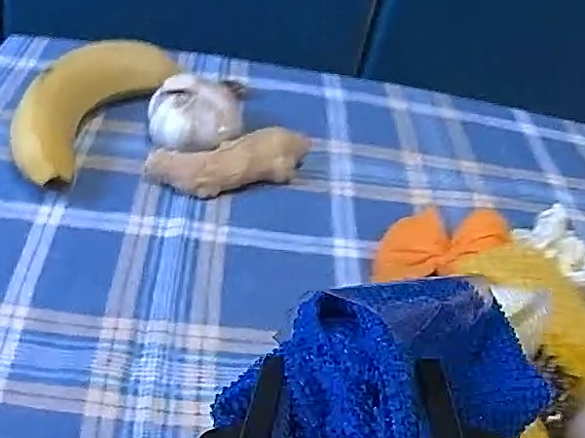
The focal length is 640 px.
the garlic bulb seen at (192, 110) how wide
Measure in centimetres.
Approximately 5.3 cm.
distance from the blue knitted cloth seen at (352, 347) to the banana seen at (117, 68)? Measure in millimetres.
Approximately 310 mm.
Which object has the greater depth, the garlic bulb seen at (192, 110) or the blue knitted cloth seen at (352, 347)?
The garlic bulb.
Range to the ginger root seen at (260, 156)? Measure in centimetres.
Approximately 33.9 cm.
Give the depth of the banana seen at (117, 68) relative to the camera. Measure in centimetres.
Approximately 36.2 cm.
